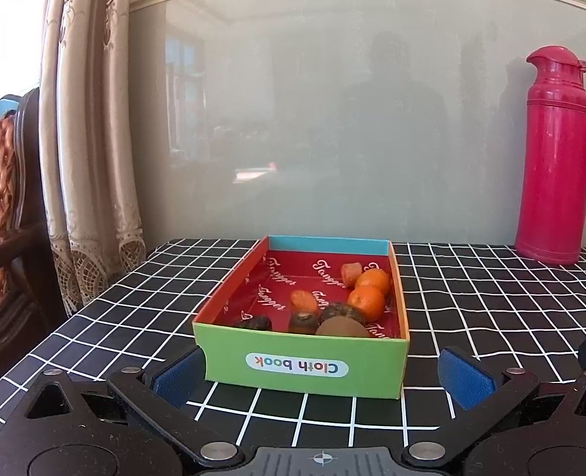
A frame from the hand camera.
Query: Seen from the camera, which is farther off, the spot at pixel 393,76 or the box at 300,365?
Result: the spot at pixel 393,76
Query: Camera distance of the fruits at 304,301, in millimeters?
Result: 363 millimeters
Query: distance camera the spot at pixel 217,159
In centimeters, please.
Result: 68.6 centimeters
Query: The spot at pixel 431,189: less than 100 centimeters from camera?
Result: yes
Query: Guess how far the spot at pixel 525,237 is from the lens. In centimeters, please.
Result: 52.7 centimeters
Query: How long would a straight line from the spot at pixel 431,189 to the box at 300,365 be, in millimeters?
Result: 481 millimeters
